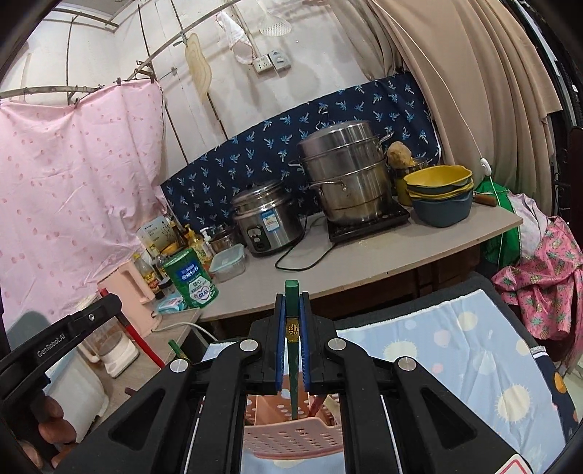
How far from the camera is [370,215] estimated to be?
2.306 ft

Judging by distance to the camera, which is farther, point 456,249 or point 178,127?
point 178,127

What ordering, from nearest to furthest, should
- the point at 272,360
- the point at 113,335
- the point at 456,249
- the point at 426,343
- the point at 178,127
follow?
1. the point at 272,360
2. the point at 426,343
3. the point at 456,249
4. the point at 113,335
5. the point at 178,127

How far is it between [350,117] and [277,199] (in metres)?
0.518

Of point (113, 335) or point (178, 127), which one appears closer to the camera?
point (113, 335)

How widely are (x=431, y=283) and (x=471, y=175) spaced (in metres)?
0.383

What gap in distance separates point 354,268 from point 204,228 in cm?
86.8

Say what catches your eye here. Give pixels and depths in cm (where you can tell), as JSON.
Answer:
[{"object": "blue spotted cloth", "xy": [474, 346], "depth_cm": 25.6}, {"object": "green chopstick", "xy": [292, 372]}]

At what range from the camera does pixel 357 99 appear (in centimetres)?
84.1

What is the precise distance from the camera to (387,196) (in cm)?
70.7

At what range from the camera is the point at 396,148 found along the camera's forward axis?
2.338ft

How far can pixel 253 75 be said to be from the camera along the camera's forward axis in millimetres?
924

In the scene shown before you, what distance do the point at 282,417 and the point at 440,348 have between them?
0.276 metres

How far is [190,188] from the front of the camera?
43.63 inches

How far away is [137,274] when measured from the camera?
1.889ft

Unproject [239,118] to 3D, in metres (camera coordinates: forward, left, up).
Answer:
(1.029, 0.281, 0.664)

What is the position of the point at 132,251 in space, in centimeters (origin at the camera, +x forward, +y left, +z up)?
(87.2, 75.9, -3.1)

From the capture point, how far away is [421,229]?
2.039 ft
